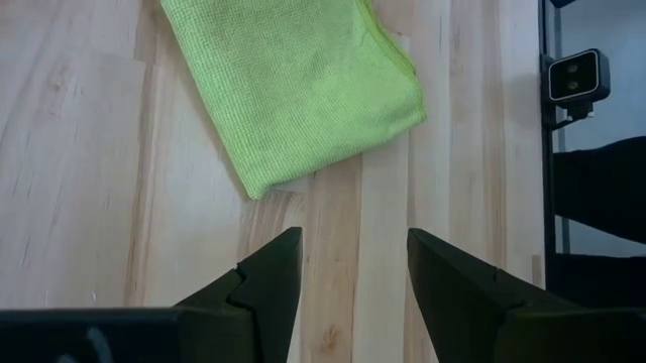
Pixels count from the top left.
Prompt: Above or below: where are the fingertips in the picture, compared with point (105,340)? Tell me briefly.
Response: The fingertips appear above point (105,340) in the picture.

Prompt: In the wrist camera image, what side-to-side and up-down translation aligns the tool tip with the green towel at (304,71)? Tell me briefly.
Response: Approximately 2.5cm left and 5.2cm up.

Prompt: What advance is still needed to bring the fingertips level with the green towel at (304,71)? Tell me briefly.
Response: 13.7cm or so.

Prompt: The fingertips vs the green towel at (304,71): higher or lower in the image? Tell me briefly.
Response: The fingertips are lower in the image.

